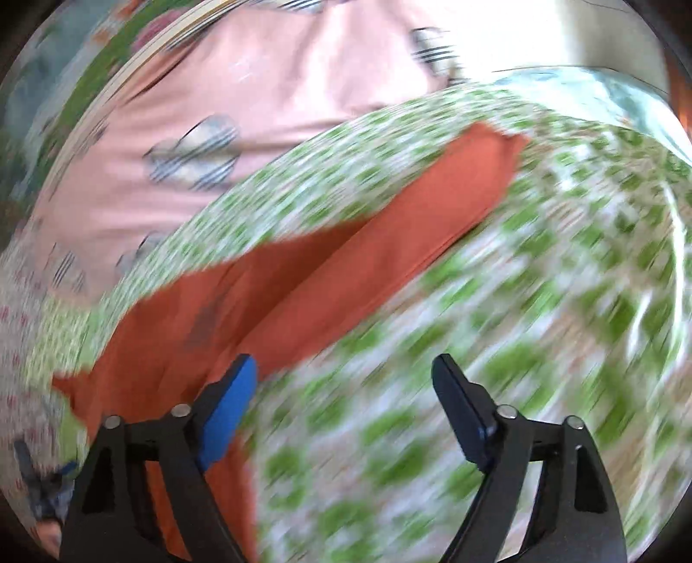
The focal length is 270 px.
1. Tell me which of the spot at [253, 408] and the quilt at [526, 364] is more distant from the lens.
the spot at [253, 408]
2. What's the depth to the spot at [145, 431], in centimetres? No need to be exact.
approx. 6 centimetres
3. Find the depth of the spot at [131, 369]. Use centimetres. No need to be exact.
approx. 31 centimetres
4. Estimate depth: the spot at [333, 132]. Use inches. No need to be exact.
approx. 17 inches
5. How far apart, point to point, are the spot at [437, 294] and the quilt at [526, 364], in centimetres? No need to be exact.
approx. 8 centimetres
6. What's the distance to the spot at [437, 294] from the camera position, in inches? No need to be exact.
approx. 7 inches
